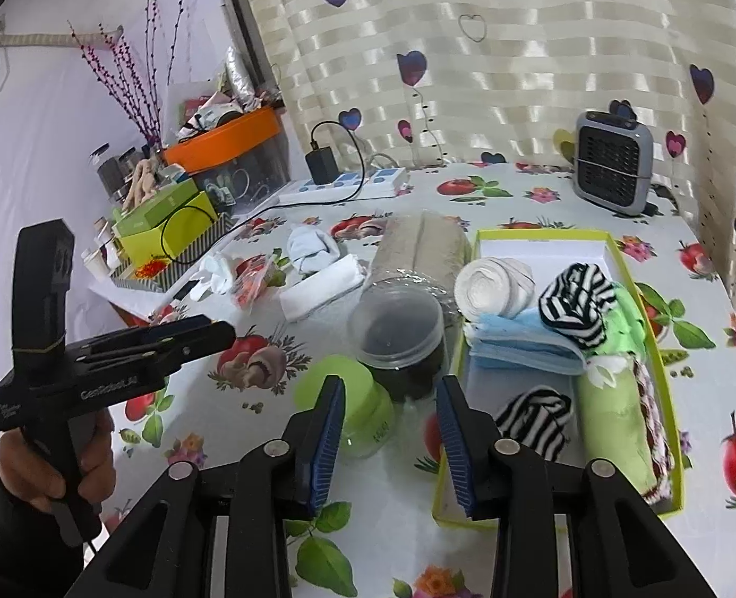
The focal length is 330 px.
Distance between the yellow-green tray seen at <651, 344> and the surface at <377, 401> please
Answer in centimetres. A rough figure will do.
21 cm
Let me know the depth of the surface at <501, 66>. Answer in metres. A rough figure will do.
I'd say 0.40 m.
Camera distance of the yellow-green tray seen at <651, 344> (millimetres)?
171 mm.
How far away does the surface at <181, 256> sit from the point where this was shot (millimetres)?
Looks like 557 mm.
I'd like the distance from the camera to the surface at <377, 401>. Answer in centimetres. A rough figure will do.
Around 20 cm.
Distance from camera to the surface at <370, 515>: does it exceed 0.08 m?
yes
